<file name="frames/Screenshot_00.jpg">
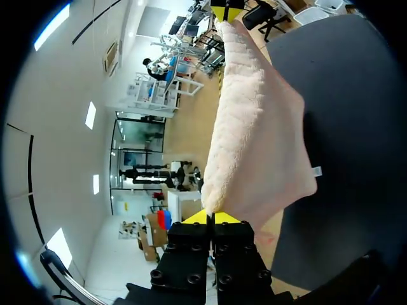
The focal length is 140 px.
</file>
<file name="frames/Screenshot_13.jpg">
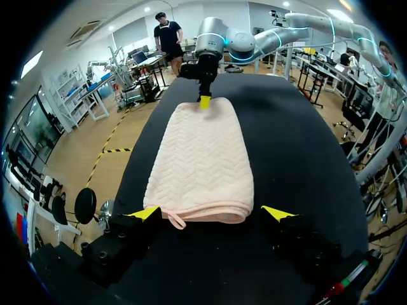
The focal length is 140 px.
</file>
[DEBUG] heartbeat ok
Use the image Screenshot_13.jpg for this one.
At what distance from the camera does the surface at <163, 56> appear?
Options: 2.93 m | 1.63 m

1.63 m

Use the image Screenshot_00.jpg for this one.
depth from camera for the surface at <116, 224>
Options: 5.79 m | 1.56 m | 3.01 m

3.01 m

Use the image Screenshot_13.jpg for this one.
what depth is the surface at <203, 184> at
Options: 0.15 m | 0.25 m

0.25 m

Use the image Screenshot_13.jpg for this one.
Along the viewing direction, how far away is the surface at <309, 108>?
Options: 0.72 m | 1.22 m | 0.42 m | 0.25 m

0.42 m

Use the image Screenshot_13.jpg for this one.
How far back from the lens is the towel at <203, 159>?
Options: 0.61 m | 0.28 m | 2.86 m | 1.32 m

0.28 m

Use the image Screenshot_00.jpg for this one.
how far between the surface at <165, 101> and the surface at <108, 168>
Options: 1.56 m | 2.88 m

2.88 m

